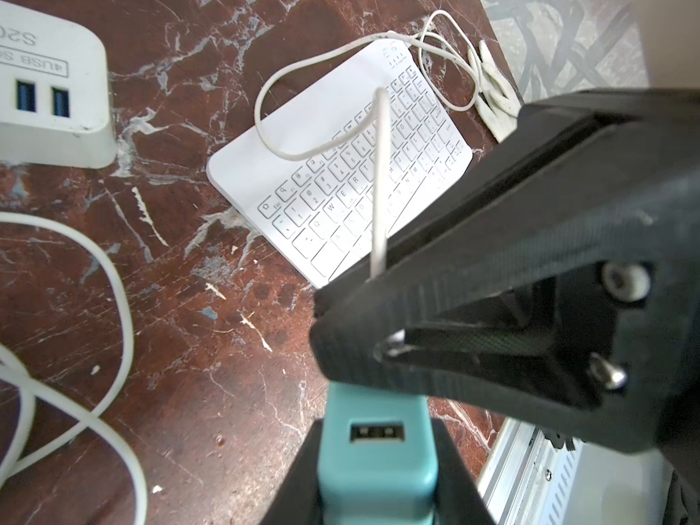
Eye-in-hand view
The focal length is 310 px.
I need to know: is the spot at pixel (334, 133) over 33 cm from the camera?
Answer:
no
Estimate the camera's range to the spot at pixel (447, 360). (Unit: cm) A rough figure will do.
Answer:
7 cm
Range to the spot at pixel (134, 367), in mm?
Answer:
156 mm
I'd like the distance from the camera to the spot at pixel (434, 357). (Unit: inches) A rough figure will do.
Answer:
3 in
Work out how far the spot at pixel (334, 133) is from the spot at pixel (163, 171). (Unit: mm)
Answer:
121 mm
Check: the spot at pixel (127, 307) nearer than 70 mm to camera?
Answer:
no
